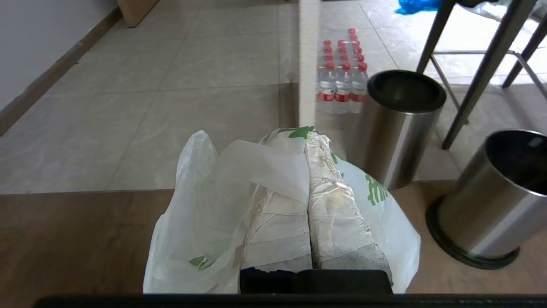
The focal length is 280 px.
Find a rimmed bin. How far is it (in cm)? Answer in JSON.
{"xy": [398, 124], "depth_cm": 71.6}
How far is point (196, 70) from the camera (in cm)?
148.7
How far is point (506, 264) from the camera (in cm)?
70.4
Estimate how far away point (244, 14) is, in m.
2.003
